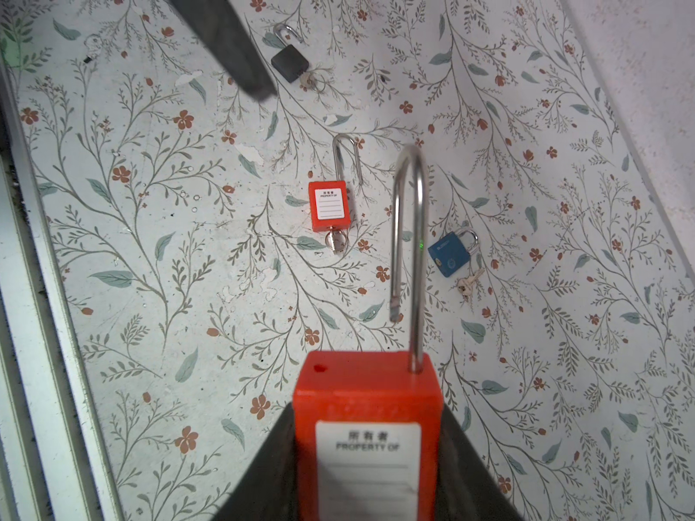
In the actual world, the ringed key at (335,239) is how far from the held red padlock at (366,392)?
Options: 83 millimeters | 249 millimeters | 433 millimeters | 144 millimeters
249 millimeters

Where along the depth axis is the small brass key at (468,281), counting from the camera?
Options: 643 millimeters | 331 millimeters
331 millimeters

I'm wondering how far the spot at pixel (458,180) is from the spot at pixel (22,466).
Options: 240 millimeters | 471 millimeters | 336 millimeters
471 millimeters

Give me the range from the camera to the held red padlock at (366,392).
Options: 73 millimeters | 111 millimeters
73 millimeters

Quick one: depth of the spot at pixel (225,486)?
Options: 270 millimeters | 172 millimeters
270 millimeters

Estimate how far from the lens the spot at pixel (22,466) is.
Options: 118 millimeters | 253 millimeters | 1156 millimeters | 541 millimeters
253 millimeters

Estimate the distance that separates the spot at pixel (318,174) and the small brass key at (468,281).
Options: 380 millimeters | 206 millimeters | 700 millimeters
206 millimeters

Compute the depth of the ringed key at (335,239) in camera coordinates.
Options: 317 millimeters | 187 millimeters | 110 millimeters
317 millimeters

